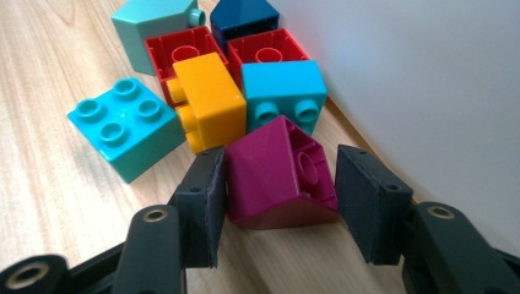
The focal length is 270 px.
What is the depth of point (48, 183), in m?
0.109
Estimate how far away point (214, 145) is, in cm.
9.4
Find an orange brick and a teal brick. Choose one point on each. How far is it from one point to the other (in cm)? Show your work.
Orange brick: at (211, 103), depth ≈ 9.6 cm
Teal brick: at (125, 126), depth ≈ 10.1 cm
Gap across the image ≈ 3.5 cm
Depth gap = 10.1 - 9.6 = 0.5 cm
Distance = sqrt(gap across the image^2 + depth gap^2) = sqrt(3.5^2 + 0.5^2) = 3.5 cm
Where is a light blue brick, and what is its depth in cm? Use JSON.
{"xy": [282, 92], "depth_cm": 10.1}
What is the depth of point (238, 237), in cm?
10.2
